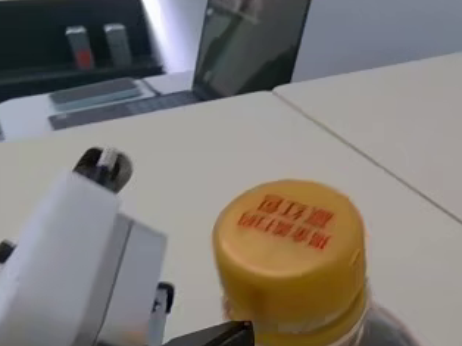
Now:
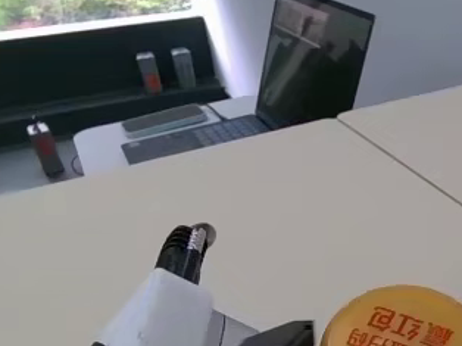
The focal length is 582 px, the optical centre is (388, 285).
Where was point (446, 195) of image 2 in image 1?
[377, 165]
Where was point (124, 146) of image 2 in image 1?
[51, 118]
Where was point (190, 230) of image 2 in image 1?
[101, 151]
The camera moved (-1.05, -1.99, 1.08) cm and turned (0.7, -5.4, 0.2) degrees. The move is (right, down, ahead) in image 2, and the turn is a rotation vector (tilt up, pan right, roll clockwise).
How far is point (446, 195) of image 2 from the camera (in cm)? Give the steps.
Same point in image 1: (377, 165)
Lens distortion: small
With the camera's turn undone = (377, 165) rotated by (-0.7, 5.4, -0.2) degrees = (431, 172)
Shift in y = 172 - 195 = -23 px
Pixels from centre = 172 - 285 = -113 px
Depth = (focal length * move down - pixels from centre * move ahead) / shift = (582 * (-1.99) - (-113) * 1.08) / (-23) = (-1158.18 - (-122.04)) / (-23) = -1036.14 / (-23) = 45.0 cm
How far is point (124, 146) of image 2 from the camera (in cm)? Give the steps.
Same point in image 1: (51, 118)
Lens distortion: small
With the camera's turn undone = (51, 118) rotated by (-0.7, 5.4, -0.2) degrees = (121, 134)
Shift in y = 134 - 146 = -12 px
Pixels from centre = 134 - 285 = -151 px
Depth = (focal length * move down - pixels from centre * move ahead) / shift = (582 * (-1.99) - (-151) * 1.08) / (-12) = (-1158.18 - (-163.08)) / (-12) = -995.1 / (-12) = 82.9 cm
